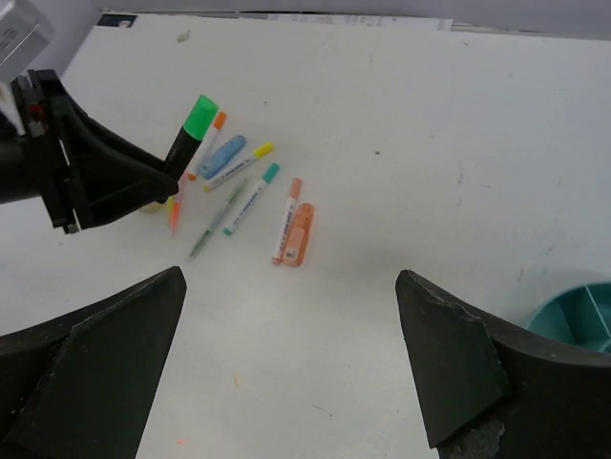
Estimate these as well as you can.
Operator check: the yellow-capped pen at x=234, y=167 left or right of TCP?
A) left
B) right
A)
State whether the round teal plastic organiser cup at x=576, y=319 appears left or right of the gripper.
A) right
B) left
A)
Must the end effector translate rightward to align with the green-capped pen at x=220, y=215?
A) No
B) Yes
A)
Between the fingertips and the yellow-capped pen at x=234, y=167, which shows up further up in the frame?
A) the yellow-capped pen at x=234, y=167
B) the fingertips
A)
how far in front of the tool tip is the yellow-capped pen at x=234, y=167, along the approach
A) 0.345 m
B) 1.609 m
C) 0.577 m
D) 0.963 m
A)
